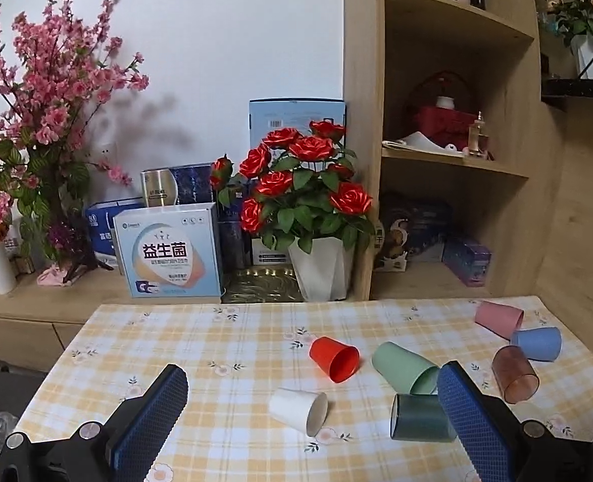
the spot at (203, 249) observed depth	74.8 cm.
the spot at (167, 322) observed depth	63.1 cm.
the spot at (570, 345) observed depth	48.8 cm.
